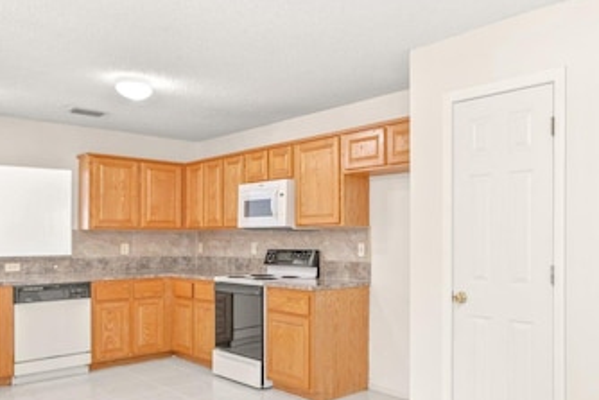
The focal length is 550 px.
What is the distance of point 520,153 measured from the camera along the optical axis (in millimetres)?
2792

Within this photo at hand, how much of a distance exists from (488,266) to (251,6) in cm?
186

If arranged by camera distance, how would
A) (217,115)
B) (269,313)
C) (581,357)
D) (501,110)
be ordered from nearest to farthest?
(581,357)
(501,110)
(269,313)
(217,115)

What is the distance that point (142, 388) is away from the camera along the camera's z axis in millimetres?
4861

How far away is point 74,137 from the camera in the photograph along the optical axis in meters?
6.21

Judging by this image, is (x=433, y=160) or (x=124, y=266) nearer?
(x=433, y=160)

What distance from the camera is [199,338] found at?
558 centimetres

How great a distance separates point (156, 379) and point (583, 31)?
14.6 ft

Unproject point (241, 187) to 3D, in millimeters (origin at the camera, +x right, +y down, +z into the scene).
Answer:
(-531, -111, 5515)

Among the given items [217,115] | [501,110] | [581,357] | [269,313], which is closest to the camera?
[581,357]

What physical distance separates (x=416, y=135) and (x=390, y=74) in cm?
79

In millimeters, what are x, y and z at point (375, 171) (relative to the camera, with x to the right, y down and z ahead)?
(622, -225, 4352)

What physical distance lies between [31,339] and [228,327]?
1705 millimetres

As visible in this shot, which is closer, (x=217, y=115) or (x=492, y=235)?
(x=492, y=235)

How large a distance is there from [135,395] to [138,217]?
212 centimetres

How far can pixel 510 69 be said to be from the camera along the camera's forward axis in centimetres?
288

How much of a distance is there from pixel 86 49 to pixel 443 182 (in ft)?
7.81

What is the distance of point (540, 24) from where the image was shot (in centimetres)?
275

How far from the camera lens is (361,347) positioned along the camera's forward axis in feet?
14.9

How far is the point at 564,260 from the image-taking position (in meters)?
2.55

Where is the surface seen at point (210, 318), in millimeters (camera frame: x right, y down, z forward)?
(-824, 1152, 5443)

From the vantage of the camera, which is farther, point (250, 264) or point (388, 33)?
point (250, 264)

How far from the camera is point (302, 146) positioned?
4.97 metres
